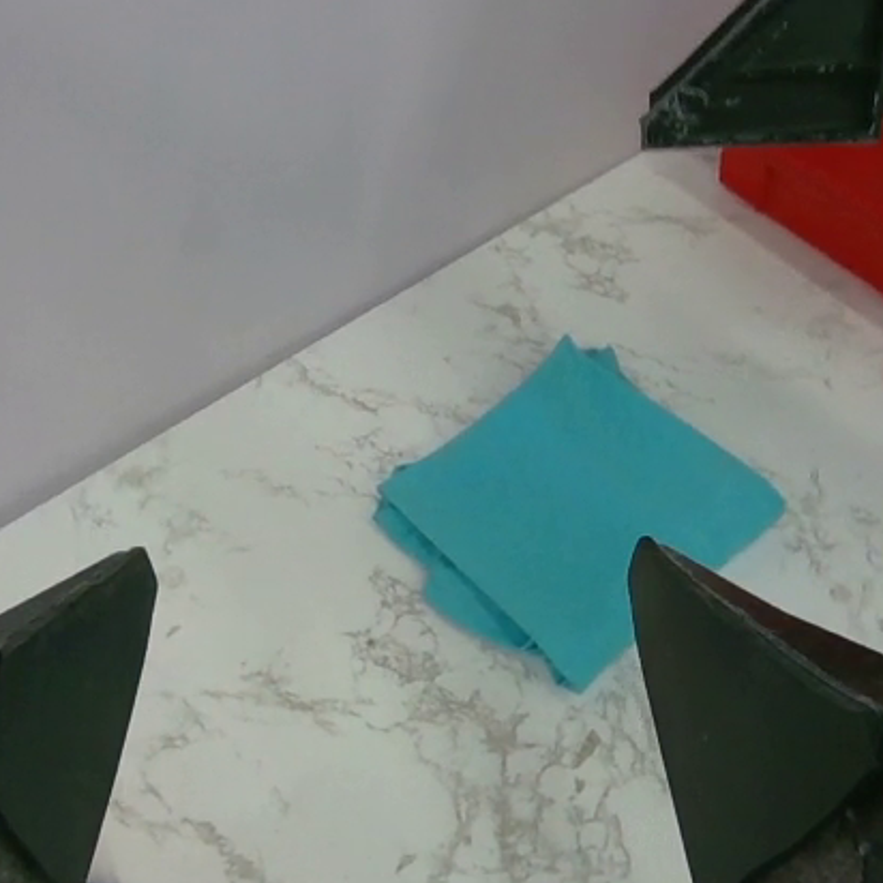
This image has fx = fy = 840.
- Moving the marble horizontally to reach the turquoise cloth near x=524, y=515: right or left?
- Right.
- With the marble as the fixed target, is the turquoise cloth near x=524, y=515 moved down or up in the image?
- Down.
